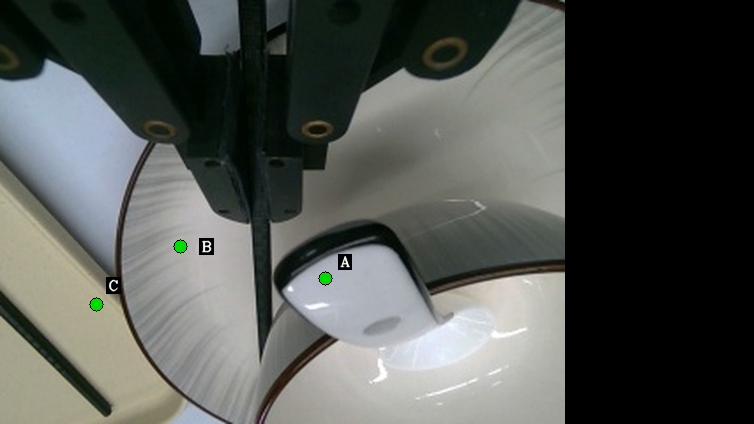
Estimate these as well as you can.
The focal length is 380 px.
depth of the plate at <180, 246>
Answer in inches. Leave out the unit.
5.3
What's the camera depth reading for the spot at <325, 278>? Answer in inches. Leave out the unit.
1.9
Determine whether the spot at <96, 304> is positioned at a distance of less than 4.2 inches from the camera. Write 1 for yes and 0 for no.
0
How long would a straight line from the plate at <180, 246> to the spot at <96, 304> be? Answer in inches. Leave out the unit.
2.2
